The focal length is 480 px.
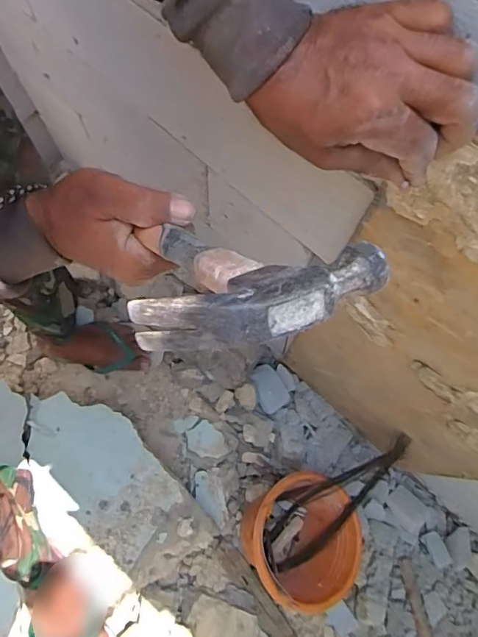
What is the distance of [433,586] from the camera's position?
112.0cm

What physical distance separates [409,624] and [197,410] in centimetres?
68.3

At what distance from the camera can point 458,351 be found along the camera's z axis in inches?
21.20

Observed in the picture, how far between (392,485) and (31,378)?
93.7 cm

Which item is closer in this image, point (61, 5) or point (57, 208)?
point (57, 208)

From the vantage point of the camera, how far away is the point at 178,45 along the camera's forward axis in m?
0.51

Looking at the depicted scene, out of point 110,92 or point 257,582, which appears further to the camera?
point 257,582

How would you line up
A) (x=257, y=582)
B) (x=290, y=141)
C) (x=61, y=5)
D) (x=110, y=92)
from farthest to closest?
(x=257, y=582) → (x=110, y=92) → (x=61, y=5) → (x=290, y=141)

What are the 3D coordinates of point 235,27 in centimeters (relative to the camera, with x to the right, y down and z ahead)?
(-0.2, -17.5, 28.5)

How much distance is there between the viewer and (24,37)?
0.82 meters

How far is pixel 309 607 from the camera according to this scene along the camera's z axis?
0.90 meters

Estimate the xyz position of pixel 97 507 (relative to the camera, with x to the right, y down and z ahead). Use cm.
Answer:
(-29.2, 38.9, 98.0)

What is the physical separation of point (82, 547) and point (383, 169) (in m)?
0.92

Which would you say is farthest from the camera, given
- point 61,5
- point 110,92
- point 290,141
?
point 110,92

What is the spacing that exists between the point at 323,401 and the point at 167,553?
1.675 ft

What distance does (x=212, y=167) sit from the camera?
67.6cm

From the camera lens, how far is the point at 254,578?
1.12 m

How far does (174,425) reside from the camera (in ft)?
3.75

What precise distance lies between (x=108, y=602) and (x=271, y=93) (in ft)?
2.97

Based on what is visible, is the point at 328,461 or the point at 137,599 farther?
the point at 328,461

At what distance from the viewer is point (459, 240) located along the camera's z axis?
39.3 cm

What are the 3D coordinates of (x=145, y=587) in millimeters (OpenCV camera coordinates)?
(-195, 559, 988)

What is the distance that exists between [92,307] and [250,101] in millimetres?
982
